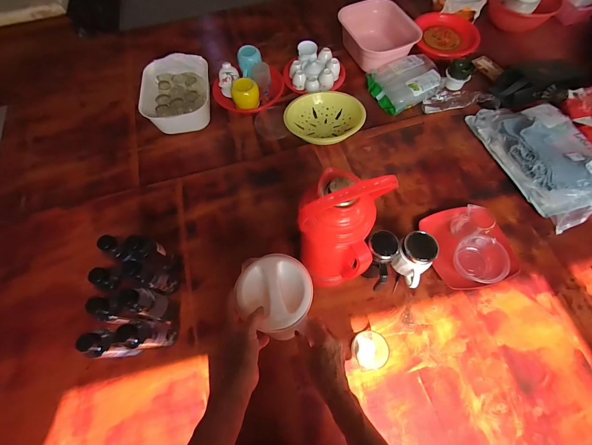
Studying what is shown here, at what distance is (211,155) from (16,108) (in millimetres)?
797

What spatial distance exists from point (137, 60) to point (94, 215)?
26.90 inches

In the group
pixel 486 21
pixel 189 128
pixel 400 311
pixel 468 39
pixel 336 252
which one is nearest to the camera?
pixel 336 252

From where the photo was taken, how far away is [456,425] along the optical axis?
1.784ft

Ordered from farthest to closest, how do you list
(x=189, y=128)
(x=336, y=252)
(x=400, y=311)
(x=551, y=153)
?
(x=189, y=128)
(x=551, y=153)
(x=400, y=311)
(x=336, y=252)

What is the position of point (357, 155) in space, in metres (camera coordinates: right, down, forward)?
(0.192, -0.208, 0.837)

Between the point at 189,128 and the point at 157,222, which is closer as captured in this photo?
the point at 157,222

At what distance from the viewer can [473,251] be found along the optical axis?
0.676 meters

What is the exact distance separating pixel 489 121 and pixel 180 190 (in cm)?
95.4

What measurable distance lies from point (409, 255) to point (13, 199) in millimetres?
1157

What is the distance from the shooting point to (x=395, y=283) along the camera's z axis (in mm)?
669

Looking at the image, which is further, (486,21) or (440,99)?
(486,21)

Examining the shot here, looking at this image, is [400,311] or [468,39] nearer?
[400,311]

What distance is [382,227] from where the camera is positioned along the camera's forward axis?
75.0 cm

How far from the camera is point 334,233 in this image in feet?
1.455

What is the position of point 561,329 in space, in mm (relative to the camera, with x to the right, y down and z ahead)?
(595, 240, 603)

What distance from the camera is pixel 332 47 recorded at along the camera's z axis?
112.8 cm

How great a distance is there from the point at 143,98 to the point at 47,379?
2.656ft

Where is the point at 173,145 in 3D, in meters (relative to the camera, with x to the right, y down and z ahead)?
(-0.414, -0.260, 0.912)

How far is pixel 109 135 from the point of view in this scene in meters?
0.938

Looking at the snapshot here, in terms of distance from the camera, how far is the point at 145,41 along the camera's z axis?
1131 millimetres

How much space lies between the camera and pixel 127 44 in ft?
3.691

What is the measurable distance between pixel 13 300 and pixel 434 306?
3.431 feet
